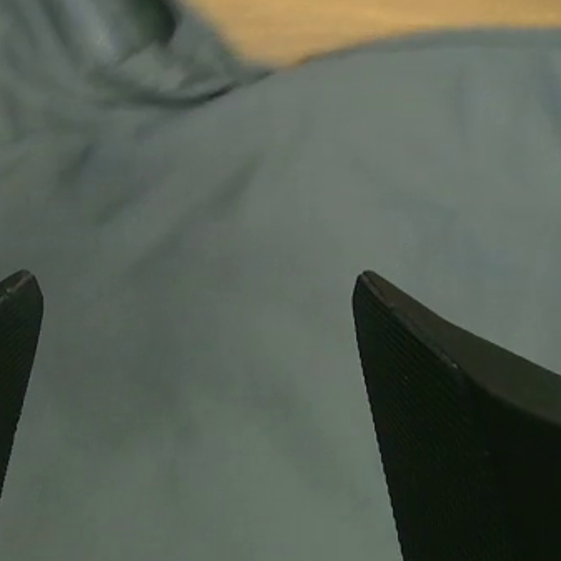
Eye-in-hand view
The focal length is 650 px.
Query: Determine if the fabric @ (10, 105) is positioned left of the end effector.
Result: Yes.
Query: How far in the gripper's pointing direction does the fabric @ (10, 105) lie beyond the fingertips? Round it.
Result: Around 12 centimetres forward.
